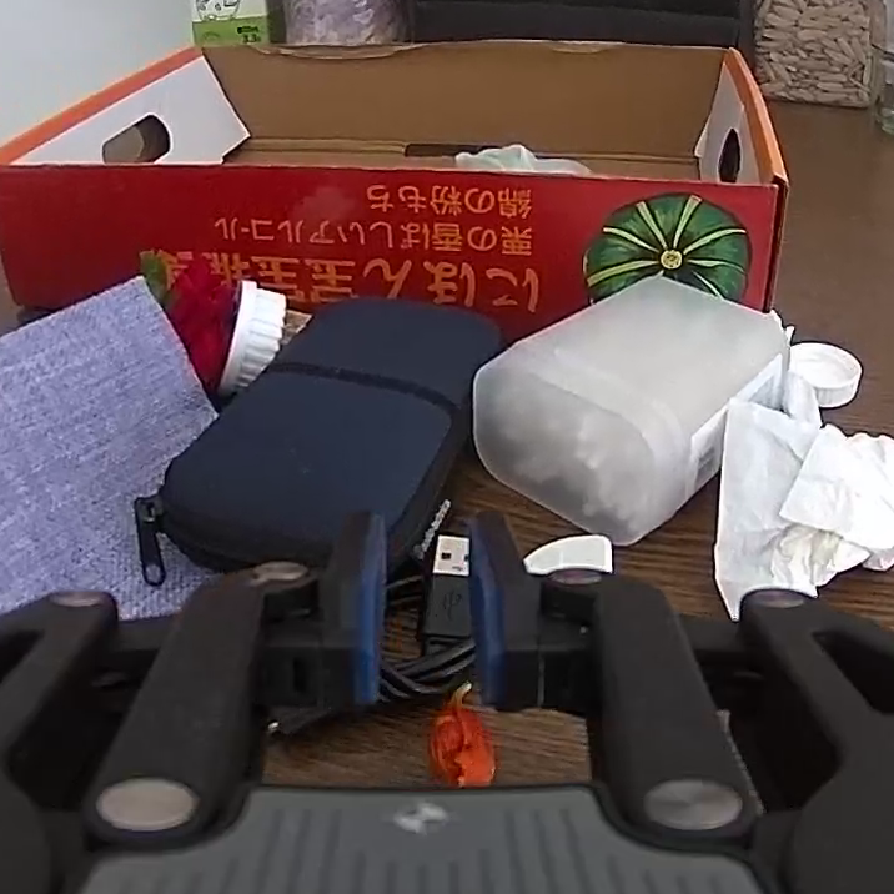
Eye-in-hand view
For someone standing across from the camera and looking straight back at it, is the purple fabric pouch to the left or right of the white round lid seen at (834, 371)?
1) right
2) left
1

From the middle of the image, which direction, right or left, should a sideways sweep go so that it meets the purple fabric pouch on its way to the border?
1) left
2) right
1

